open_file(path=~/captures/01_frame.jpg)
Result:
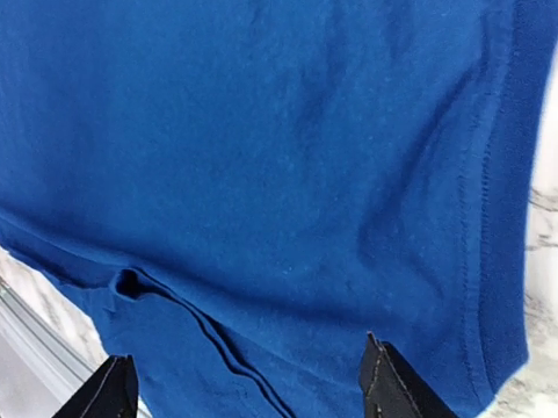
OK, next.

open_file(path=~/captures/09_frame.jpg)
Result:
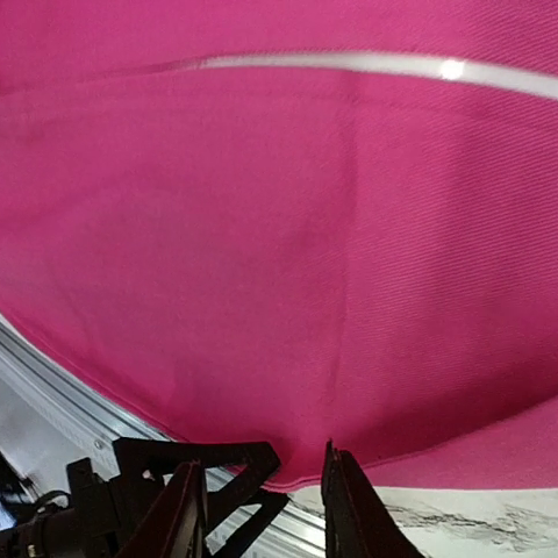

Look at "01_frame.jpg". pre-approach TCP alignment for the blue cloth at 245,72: Right 0 cm, up 5 cm
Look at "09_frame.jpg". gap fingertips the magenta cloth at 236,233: 10 cm
